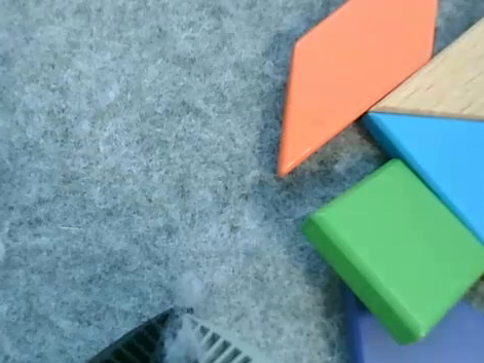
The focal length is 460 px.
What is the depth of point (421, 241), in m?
0.113
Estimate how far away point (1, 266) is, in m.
0.136
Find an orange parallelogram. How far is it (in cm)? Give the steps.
Position in the image: (358, 56)
Edge pixels: (312, 30), (372, 105)
Span in the image = √((372 - 312)² + (105 - 30)²) = 96 px
Actual span ≈ 2.5 cm
Depth = focal length · actual span / span in the image = 460 · 2.5 / 96 = 12.0 cm
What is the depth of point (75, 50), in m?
0.135
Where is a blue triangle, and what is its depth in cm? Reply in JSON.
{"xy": [453, 153], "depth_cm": 12.0}
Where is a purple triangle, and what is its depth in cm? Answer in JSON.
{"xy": [467, 350], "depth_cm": 11.5}
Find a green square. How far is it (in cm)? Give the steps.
Position in the image: (399, 247)
Edge pixels: (345, 193), (452, 306)
Span in the image = √((452 - 345)² + (306 - 193)²) = 156 px
Actual span ≈ 3.6 cm
Depth = focal length · actual span / span in the image = 460 · 3.6 / 156 = 10.6 cm
